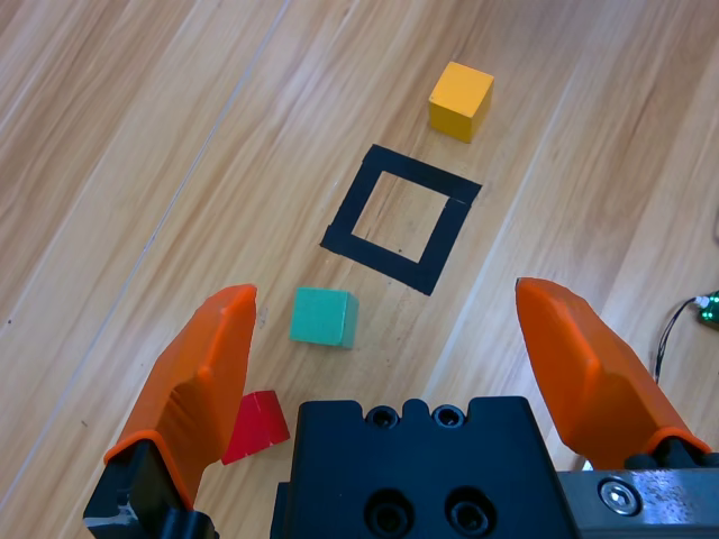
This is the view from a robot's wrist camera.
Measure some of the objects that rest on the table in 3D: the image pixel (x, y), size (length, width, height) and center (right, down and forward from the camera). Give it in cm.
1. teal cube: [320, 317]; [4.4, 4.0, 4.1]; [-2.3, 3.9, 34.0] cm
2. yellow cube: [460, 100]; [4.5, 4.2, 4.1]; [8.3, -13.1, 35.8] cm

